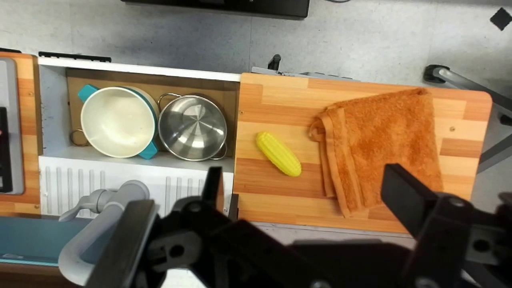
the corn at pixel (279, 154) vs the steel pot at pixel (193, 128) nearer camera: the corn
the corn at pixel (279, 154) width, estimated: 35 mm
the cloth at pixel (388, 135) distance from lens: 458 mm
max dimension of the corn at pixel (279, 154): 94 mm
